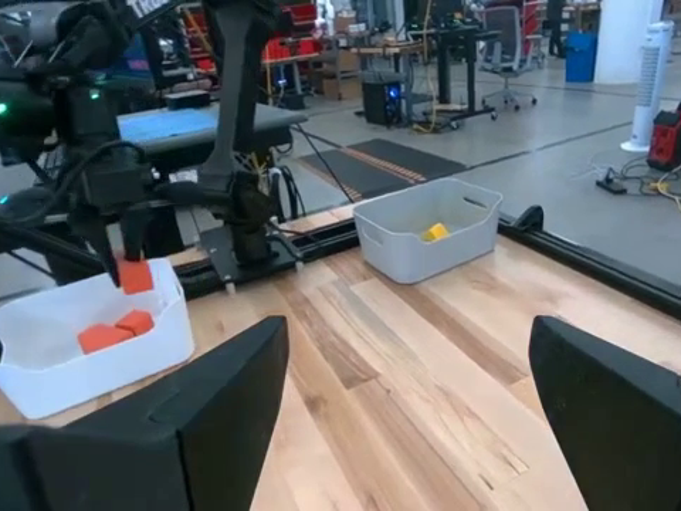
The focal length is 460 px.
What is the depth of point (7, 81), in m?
0.409
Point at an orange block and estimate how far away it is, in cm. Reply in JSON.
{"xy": [101, 335], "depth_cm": 54.0}
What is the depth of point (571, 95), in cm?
529.3
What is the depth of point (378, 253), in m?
0.671
